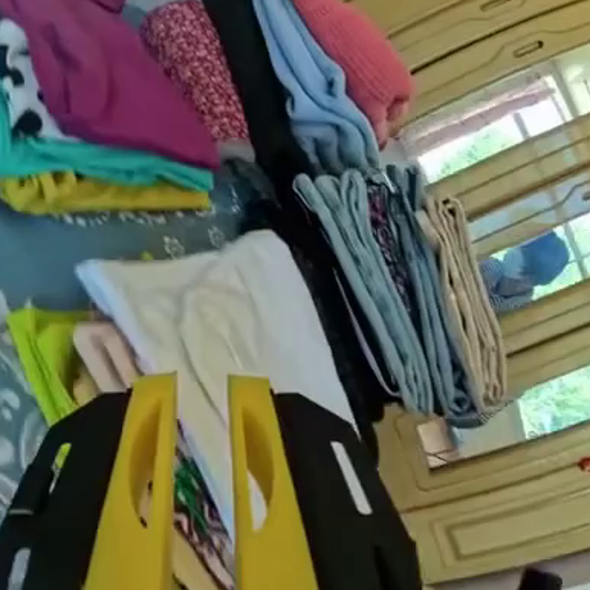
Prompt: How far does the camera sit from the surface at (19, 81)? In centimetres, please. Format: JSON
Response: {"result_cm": 25.9}

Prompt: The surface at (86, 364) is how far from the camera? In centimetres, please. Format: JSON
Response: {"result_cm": 27.3}

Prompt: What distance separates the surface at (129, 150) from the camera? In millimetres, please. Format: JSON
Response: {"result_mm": 376}

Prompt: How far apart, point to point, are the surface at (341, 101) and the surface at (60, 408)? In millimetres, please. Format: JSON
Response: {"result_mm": 621}

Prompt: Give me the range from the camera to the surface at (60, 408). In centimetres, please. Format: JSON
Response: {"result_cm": 26.1}

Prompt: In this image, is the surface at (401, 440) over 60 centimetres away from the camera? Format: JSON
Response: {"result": true}

